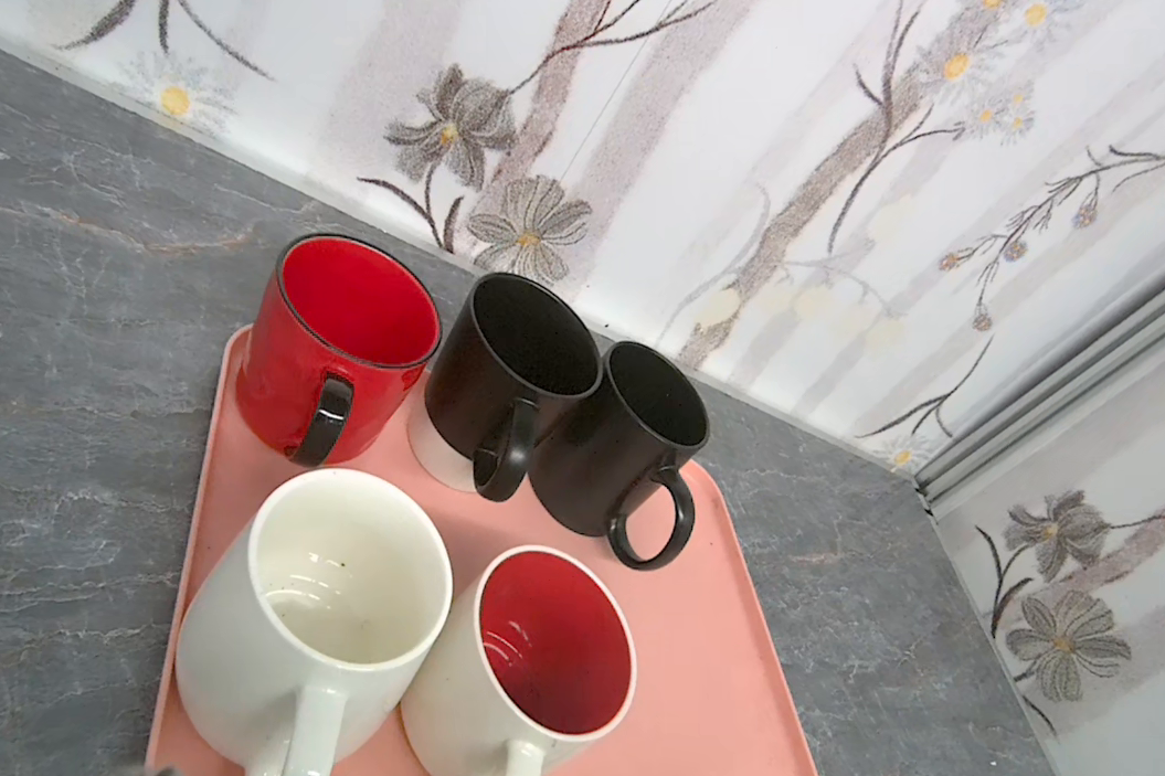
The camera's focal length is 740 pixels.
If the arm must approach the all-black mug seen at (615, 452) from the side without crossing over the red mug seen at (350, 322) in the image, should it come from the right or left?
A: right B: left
A
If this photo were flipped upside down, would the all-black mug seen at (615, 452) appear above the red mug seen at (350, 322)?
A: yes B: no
A
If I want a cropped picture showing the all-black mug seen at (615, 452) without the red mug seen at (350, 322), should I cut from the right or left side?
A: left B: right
A
